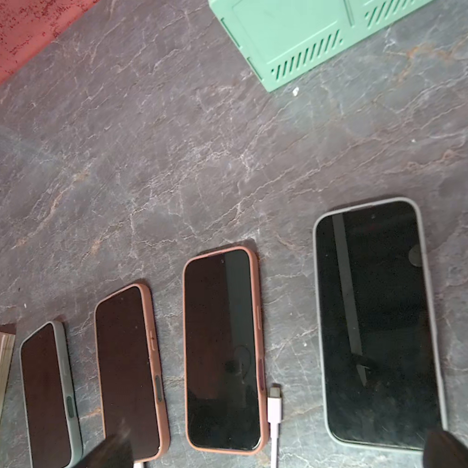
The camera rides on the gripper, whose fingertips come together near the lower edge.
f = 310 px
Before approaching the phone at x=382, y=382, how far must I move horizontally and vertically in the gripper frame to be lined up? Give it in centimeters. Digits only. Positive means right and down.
[6.9, 6.0]
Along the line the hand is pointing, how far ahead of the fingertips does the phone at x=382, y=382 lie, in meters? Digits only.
0.090
